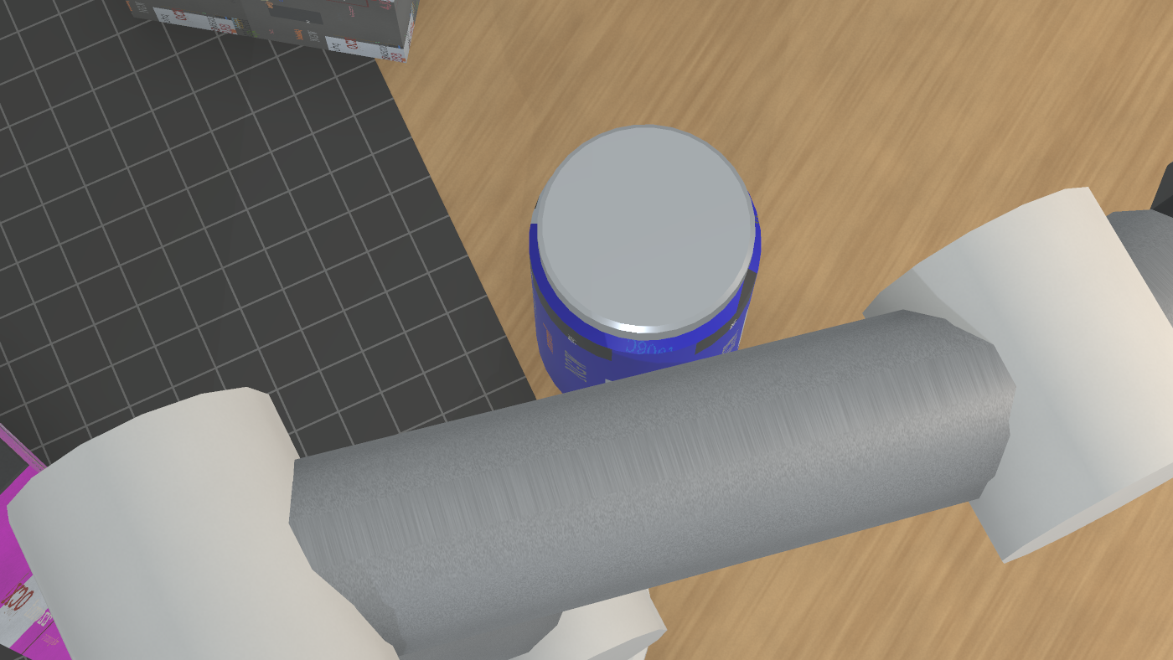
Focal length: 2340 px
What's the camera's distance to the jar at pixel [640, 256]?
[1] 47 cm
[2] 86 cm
2
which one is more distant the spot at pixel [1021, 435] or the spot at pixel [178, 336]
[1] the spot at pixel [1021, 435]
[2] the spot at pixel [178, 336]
2
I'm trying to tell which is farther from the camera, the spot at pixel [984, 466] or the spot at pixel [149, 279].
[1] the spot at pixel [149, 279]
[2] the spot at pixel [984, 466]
1
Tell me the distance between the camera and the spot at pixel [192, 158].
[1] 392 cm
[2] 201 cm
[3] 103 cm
3
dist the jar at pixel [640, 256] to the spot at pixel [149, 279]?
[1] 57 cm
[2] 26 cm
2
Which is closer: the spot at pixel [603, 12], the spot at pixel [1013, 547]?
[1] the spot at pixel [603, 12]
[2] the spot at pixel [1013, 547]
2
